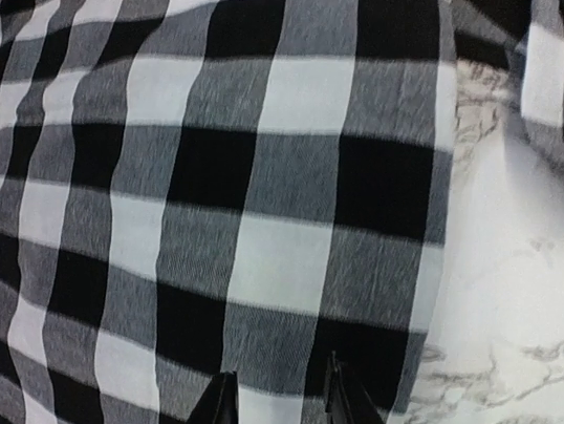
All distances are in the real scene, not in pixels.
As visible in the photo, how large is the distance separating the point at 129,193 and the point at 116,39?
0.350 ft

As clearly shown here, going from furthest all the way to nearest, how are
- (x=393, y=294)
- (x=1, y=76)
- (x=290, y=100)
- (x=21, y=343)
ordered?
1. (x=1, y=76)
2. (x=21, y=343)
3. (x=290, y=100)
4. (x=393, y=294)

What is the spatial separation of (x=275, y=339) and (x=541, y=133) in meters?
0.146

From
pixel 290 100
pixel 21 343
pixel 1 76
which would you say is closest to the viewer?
pixel 290 100

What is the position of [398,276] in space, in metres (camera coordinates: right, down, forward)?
(0.048, 0.027, 0.143)

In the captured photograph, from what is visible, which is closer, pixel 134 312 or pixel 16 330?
pixel 134 312

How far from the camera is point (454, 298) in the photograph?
14.6cm

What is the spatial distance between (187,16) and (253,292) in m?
0.161

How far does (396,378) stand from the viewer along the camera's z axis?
0.138 meters

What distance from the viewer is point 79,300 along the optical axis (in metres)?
0.182

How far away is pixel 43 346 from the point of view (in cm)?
18.4

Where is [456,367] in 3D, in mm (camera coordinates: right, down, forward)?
(80, 71, 142)

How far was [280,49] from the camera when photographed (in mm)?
168

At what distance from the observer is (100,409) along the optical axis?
6.90 inches

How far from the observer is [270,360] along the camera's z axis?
15.2 cm

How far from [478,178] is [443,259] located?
40 mm

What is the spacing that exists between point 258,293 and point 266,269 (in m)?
0.011

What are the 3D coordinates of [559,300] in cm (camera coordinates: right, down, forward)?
(13.1, 4.2, 13.2)

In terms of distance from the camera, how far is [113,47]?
196 mm

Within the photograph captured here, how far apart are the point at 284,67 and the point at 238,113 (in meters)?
0.032

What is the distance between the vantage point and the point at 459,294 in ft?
0.476

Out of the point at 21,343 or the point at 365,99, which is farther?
the point at 21,343

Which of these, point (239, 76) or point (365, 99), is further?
point (239, 76)
